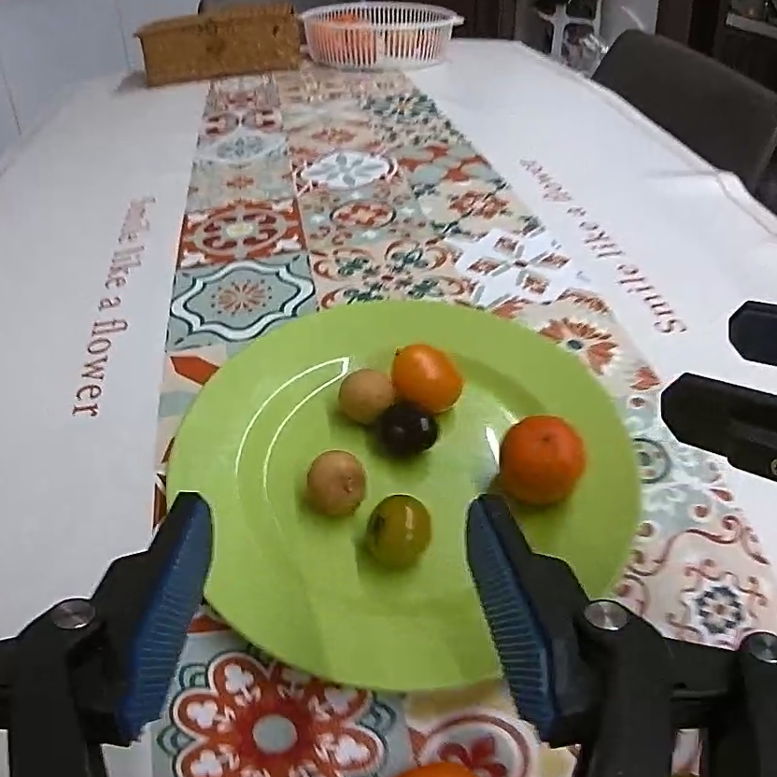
Prompt: Would a camera move just long enough to touch the dark fruit located at (404, 430) be too short to touch the table runner located at (332, 186)?
A: yes
B: no
Response: A

Prompt: Which side of the photo, bottom or top, should a crop start from so that the tan round fruit located at (337, 476) disappears before the table runner located at (332, 186)?
A: top
B: bottom
Response: B

Prompt: Leaving out the nearer of the tan round fruit located at (337, 476) and the table runner located at (332, 186) to the camera, is the tan round fruit located at (337, 476) the one left?
A: no
B: yes
Response: A

